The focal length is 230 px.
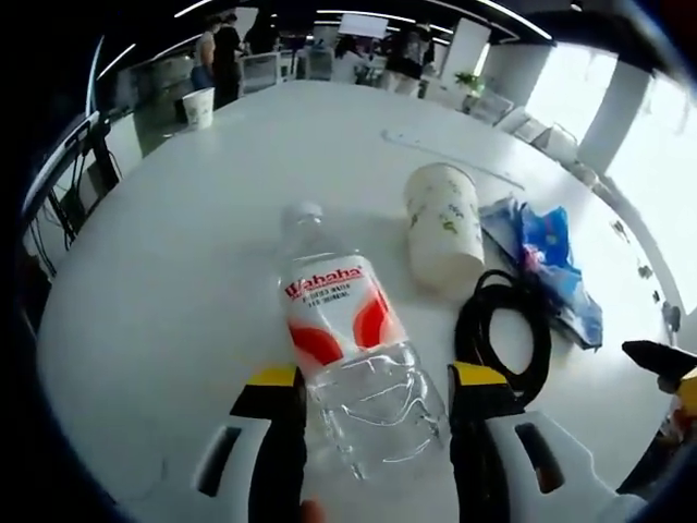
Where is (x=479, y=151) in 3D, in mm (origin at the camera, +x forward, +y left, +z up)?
(429, -245, 261)

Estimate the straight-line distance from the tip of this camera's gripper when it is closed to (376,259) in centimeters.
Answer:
8.6

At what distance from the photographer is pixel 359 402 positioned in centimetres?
8.2

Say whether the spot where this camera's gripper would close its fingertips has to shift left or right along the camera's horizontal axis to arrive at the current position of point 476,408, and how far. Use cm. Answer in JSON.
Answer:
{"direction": "right", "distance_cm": 4.1}

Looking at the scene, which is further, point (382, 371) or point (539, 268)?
point (539, 268)

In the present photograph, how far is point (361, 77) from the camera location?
6.725 feet

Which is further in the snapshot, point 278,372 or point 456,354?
point 456,354

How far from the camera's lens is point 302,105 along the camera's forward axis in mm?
431

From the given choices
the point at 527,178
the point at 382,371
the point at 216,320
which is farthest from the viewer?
the point at 527,178

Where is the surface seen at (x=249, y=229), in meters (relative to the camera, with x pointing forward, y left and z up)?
(0.183, 0.107, 0.035)

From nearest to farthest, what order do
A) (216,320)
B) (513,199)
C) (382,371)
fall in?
(382,371), (216,320), (513,199)

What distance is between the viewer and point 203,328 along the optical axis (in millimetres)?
125

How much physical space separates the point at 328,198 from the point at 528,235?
226mm

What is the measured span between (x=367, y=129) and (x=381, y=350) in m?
0.40

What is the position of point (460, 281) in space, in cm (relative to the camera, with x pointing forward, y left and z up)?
(16.1, -6.6, -1.0)

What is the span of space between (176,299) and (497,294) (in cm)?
26.4

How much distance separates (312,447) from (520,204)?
41.7cm

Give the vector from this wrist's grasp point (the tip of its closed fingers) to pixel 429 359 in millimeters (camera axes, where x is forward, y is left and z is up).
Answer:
(21, -43, -11)

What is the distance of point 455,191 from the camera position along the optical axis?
0.514ft

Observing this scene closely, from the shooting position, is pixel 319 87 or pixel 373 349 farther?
pixel 319 87

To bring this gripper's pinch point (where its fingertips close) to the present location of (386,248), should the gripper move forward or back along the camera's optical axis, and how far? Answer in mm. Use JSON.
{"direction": "forward", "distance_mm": 73}

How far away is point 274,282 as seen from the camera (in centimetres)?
15.9

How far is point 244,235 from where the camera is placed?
0.584 feet

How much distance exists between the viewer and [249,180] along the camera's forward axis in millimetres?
225

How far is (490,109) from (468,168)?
9.236ft

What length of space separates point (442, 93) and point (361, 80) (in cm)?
102.1

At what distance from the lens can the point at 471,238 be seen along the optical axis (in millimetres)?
143
